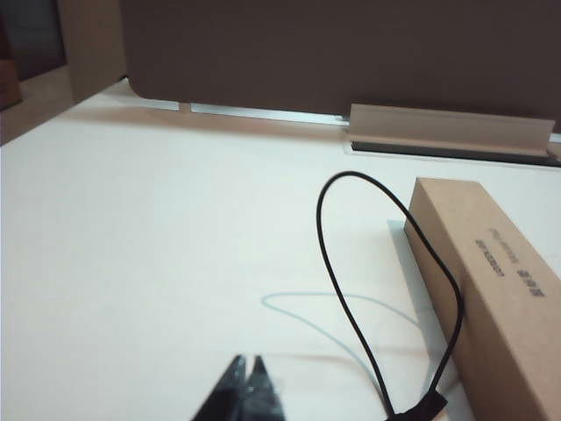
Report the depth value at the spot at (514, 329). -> 23.8 cm
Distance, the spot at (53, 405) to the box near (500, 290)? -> 29.6 cm
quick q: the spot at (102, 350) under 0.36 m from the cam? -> Yes
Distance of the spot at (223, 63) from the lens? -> 74.6 cm
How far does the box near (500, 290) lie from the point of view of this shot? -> 26.9 cm
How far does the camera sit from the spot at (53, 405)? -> 24.5 cm
